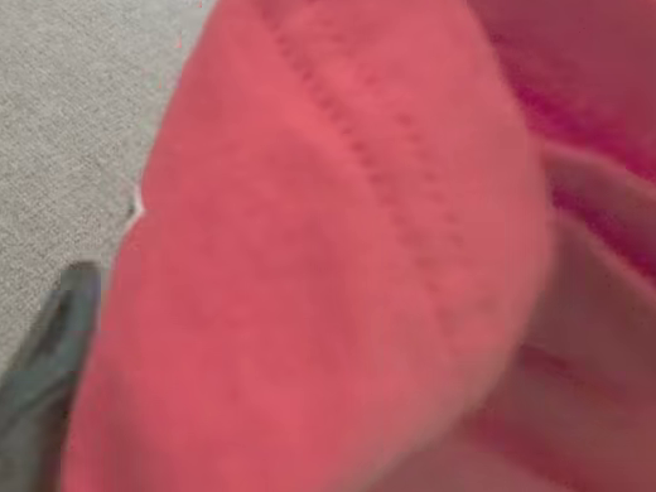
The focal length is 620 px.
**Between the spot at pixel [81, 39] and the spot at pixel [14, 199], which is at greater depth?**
The spot at pixel [81, 39].

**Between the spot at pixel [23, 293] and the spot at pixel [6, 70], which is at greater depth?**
The spot at pixel [6, 70].

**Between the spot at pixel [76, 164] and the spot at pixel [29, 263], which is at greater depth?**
The spot at pixel [76, 164].

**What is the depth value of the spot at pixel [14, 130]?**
About 0.165 meters.

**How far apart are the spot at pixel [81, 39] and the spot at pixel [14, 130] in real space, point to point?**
approx 0.054 meters

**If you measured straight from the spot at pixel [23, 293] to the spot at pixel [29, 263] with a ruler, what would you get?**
It comes to 0.009 meters.

